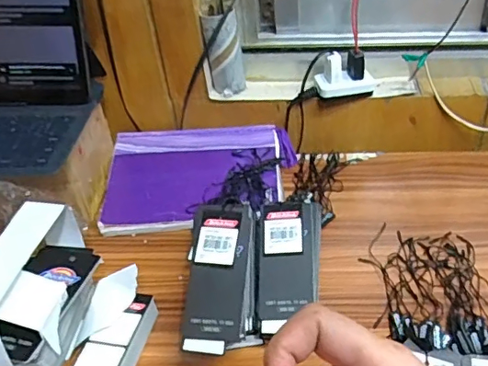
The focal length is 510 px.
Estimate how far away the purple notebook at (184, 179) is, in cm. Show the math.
Opposite edges: (109, 171), (296, 159)
Actual size: about 22.6 cm
Size in the image = sqrt((296 - 109)^2 + (171 - 159)^2) = 187 px
Distance from the camera = focal length * actual size / size in the image = 510 * 22.6 / 187 = 61.6 cm
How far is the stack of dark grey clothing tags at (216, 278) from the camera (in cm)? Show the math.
Opposite edges: (217, 204), (221, 355)
Actual size: about 13.4 cm
Size in the image = sqrt((221 - 217)^2 + (355 - 204)^2) = 151 px
Distance from the camera = focal length * actual size / size in the image = 510 * 13.4 / 151 = 45.3 cm
